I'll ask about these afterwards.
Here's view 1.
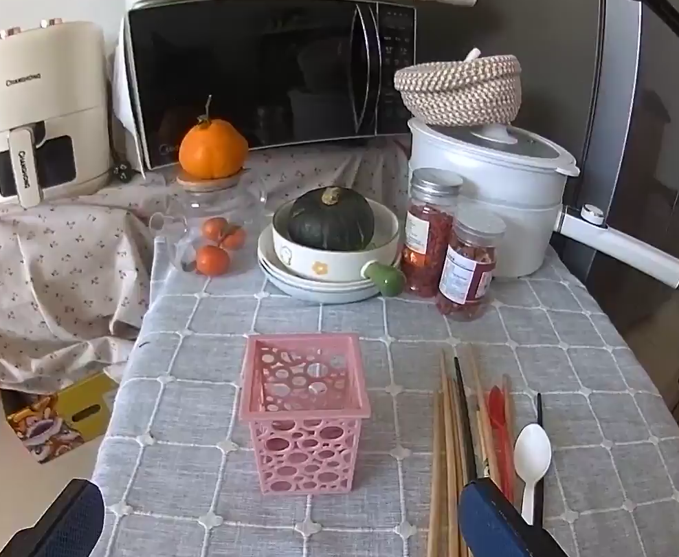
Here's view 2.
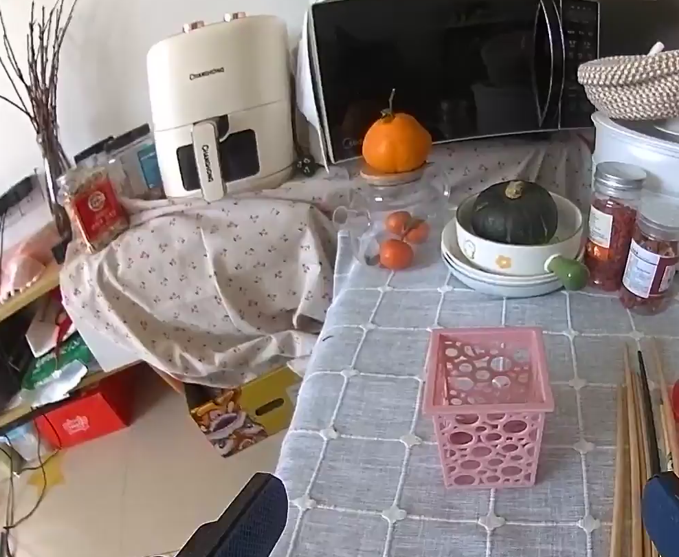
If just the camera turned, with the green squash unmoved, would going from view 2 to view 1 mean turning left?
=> No
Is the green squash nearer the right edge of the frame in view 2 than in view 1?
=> Yes
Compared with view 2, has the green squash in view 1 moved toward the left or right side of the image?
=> Left
